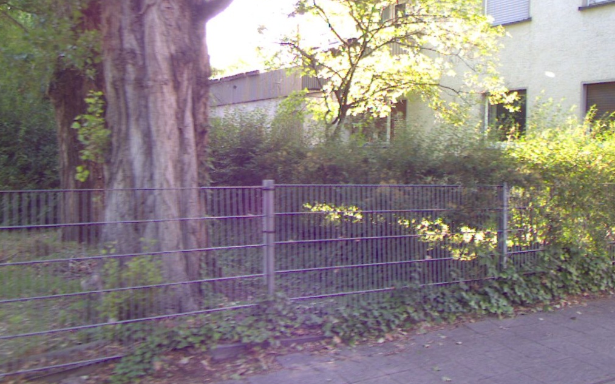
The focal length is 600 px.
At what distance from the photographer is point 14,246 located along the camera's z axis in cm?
688

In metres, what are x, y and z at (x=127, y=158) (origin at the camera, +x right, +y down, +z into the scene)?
(-1.46, -0.26, 4.73)

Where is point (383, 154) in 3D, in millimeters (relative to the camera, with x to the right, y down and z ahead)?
(734, -353, 5938)

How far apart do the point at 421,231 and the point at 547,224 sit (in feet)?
4.30

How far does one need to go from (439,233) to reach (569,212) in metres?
1.47

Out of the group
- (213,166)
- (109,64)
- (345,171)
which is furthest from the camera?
(213,166)

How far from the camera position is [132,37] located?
178 inches

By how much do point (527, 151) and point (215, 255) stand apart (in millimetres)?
3580

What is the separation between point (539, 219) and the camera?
6118mm

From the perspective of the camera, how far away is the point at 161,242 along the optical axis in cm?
466

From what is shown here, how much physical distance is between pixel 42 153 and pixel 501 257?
7.60 metres

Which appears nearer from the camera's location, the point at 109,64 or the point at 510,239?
the point at 109,64

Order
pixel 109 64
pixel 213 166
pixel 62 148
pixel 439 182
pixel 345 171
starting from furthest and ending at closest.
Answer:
pixel 213 166, pixel 62 148, pixel 345 171, pixel 439 182, pixel 109 64

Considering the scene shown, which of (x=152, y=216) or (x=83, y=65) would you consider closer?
(x=152, y=216)

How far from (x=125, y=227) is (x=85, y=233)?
3652 mm

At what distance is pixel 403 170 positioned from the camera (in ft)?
19.0

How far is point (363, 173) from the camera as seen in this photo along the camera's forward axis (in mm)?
5838

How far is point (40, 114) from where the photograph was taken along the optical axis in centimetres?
1182

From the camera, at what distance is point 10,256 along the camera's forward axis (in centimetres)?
693

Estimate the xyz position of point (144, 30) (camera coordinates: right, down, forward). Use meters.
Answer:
(-1.26, -1.20, 4.45)

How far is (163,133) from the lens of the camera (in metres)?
4.71

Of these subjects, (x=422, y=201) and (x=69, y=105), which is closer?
(x=422, y=201)

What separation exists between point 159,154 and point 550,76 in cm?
1060
